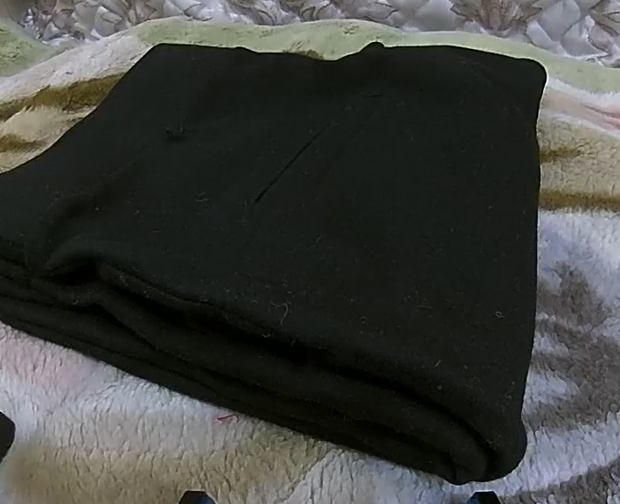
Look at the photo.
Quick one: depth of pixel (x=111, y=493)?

about 0.116 metres

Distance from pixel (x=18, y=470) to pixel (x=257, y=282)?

about 0.085 metres

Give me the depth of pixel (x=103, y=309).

about 0.144 metres

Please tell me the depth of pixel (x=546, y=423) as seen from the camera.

about 0.123 metres

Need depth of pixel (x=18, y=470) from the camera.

about 0.124 metres

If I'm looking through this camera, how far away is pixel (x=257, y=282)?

about 0.121 metres

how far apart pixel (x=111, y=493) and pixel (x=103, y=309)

about 0.052 metres

